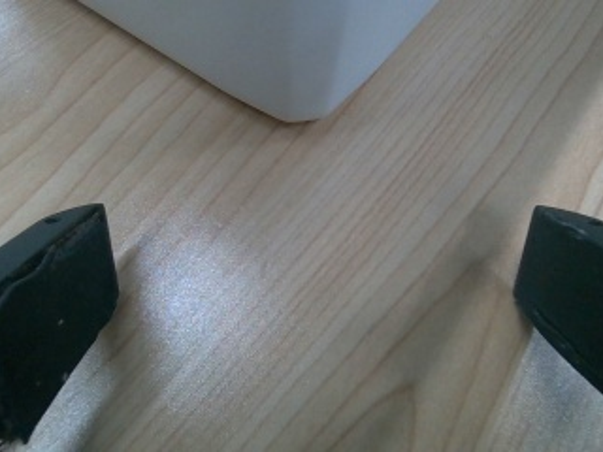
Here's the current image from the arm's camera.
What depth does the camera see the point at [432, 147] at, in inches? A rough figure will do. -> 5 in, roughly.
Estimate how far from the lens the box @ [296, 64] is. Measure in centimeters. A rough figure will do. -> Roughly 9 cm.
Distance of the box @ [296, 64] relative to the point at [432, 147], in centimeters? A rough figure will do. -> Roughly 5 cm in a straight line.
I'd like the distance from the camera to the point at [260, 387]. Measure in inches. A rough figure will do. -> I'd say 4 in.
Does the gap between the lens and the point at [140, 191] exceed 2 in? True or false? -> true
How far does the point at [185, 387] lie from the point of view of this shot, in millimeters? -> 89 mm.
